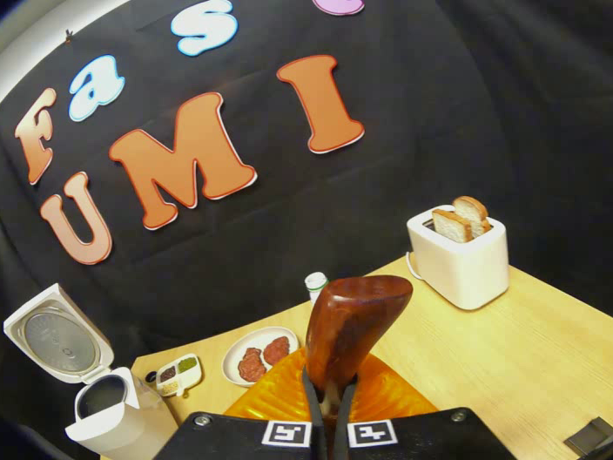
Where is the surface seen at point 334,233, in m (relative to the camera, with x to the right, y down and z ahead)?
(0.079, 0.013, 0.781)

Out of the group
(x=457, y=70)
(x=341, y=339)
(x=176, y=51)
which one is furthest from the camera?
(x=457, y=70)

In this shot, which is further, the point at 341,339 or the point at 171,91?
the point at 171,91

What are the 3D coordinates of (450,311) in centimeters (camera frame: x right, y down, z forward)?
(27.7, 18.3, 46.9)

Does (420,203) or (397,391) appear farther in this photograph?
(420,203)

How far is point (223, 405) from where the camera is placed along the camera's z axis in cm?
45.9

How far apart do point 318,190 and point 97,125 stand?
0.707 metres

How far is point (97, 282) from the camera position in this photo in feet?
2.468

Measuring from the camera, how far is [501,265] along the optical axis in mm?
385

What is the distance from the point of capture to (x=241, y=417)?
6.6cm

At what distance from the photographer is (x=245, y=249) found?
76.6cm

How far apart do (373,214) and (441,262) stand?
352 mm

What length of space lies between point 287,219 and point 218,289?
32.2 centimetres

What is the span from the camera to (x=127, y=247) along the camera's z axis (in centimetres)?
72.2

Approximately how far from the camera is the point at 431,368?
0.371m

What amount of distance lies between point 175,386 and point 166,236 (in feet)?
1.532

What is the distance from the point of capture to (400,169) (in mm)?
737
